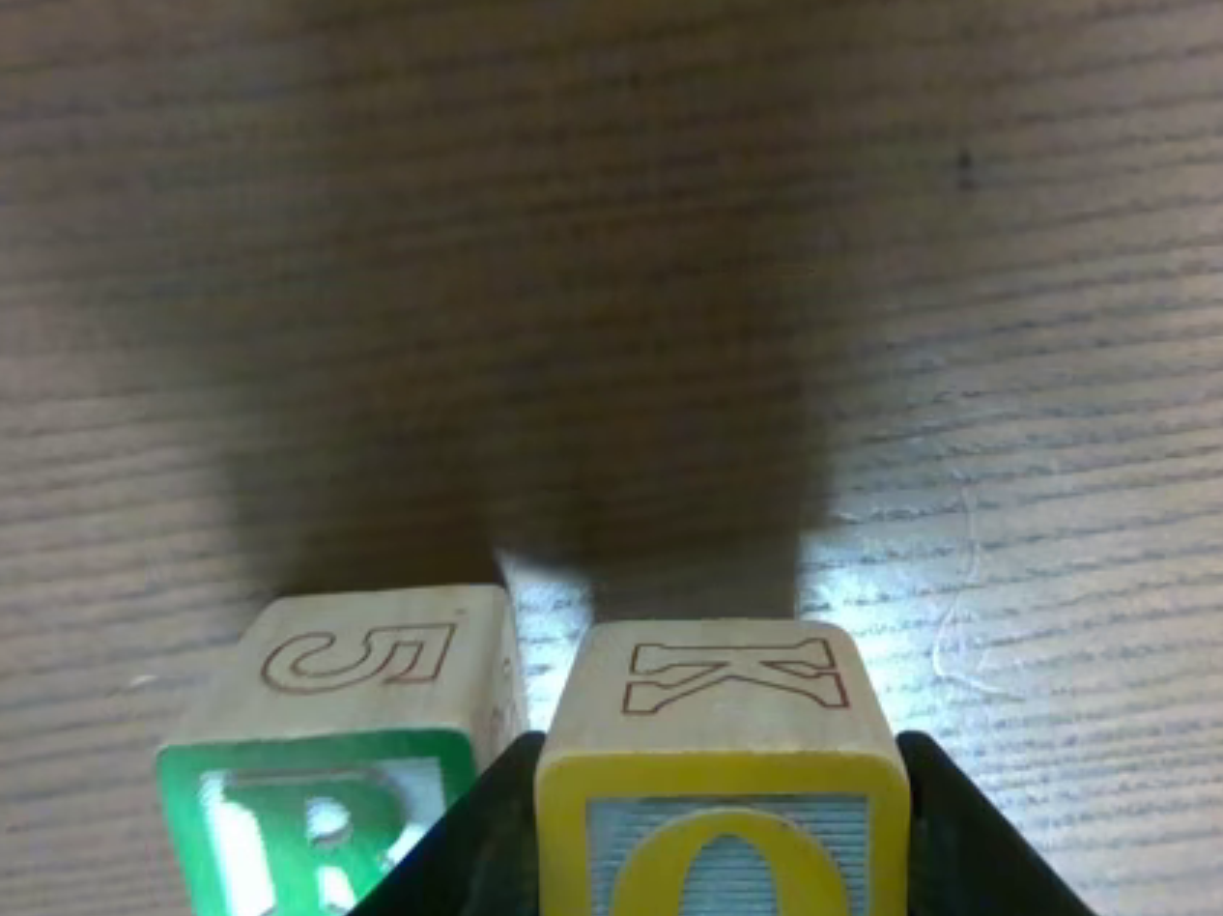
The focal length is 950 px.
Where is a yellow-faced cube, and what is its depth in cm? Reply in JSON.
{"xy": [723, 775], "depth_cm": 7.4}
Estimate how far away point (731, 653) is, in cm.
9.4
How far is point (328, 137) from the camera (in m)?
0.098
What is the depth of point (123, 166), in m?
0.097
